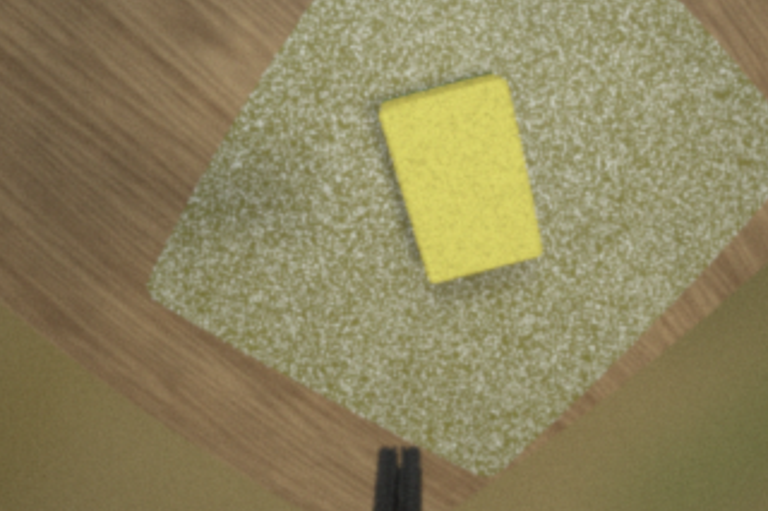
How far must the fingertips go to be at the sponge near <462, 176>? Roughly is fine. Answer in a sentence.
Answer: The sponge near <462, 176> is located 22 cm from the end effector's fingertips.
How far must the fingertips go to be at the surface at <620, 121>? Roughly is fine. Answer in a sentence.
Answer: The surface at <620, 121> is located 29 cm from the end effector's fingertips.
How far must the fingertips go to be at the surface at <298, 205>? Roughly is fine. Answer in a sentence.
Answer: The surface at <298, 205> is located 26 cm from the end effector's fingertips.
